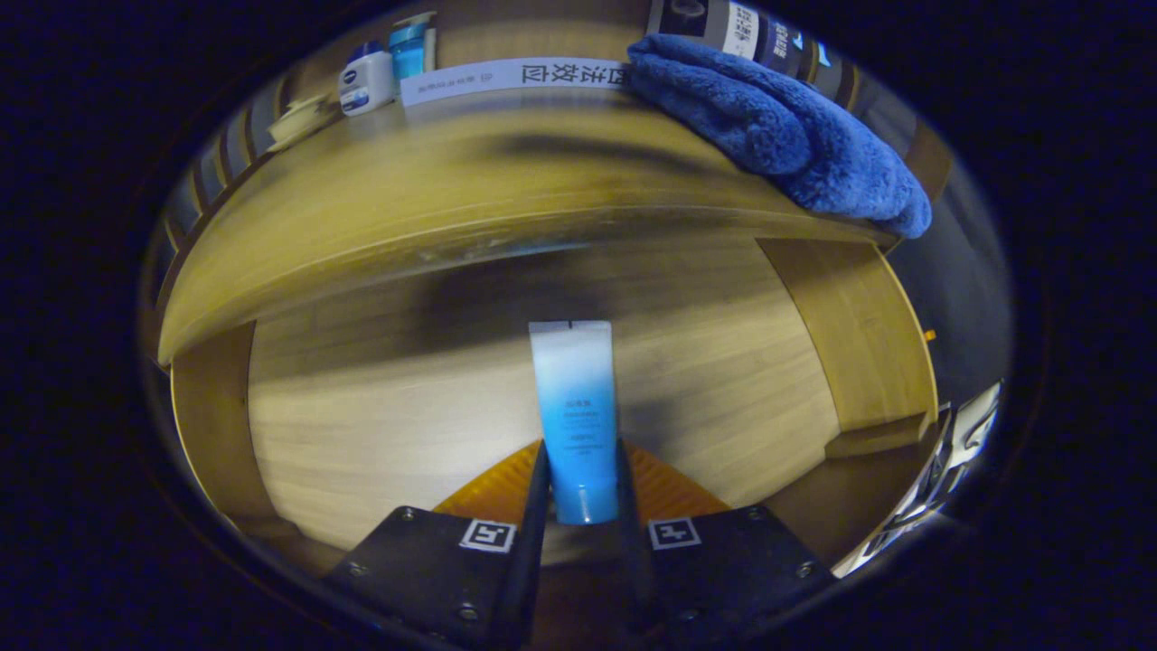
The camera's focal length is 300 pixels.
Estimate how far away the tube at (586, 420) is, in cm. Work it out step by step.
Real size ≈ 3.6 cm
Edge pixels: (541, 425), (617, 418)
Size in the image = √((617 - 541)² + (425 - 418)²) = 76 px
Depth = focal length × real size / size in the image = 300 × 3.6 / 76 = 14.2 cm
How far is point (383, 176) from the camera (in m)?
0.067
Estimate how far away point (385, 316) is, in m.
0.162
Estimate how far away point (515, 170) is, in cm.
6.9
